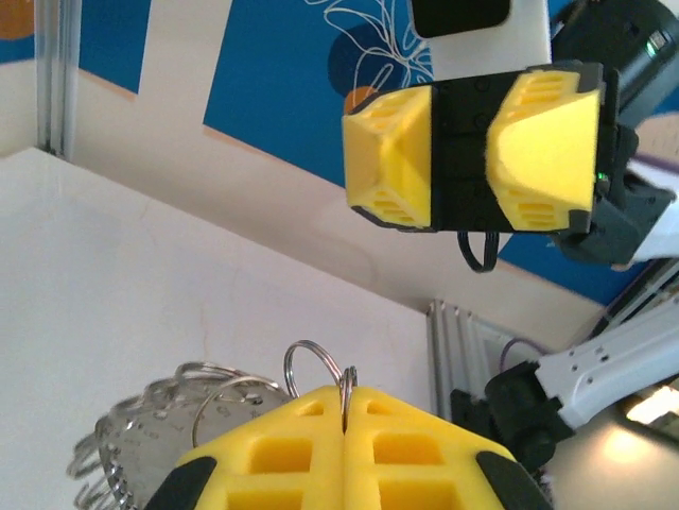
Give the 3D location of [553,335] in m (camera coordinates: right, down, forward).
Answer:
(0.410, 0.156, 0.798)

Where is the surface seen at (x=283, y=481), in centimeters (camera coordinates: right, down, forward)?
(-0.8, 3.2, 5.9)

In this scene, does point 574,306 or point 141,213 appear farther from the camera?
point 574,306

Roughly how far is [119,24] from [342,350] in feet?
1.903

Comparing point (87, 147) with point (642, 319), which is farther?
point (87, 147)

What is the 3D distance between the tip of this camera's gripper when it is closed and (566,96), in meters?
0.108

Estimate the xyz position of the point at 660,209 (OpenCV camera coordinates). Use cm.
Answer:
(20.5, -2.8, 26.5)

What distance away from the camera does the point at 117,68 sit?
0.648 metres

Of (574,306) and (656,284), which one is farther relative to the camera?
(574,306)

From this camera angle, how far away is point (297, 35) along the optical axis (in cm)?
59.0

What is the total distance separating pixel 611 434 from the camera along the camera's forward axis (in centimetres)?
67.8

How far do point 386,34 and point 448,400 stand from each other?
51.5cm

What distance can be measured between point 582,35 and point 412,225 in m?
0.152

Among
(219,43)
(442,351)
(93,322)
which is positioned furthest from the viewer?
(442,351)

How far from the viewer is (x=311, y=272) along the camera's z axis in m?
0.697

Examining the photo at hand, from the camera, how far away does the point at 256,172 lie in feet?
2.316

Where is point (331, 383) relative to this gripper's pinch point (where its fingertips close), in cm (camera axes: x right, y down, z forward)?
(-1.3, 12.9, 43.9)

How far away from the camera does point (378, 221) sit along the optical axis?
0.563ft

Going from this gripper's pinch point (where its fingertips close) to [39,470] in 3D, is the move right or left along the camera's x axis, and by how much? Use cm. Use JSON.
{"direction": "left", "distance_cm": 24.9}

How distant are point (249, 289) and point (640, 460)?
667mm

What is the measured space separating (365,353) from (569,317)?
42.8 centimetres

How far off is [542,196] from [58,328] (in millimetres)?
495

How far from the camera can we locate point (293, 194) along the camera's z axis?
71.8 centimetres

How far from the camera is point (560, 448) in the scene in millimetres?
604

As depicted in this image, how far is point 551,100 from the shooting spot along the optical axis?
0.122 meters

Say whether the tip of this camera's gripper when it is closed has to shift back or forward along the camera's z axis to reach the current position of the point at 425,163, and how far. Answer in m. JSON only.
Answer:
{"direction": "forward", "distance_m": 0.073}

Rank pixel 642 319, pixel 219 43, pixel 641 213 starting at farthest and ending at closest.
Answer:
1. pixel 219 43
2. pixel 642 319
3. pixel 641 213
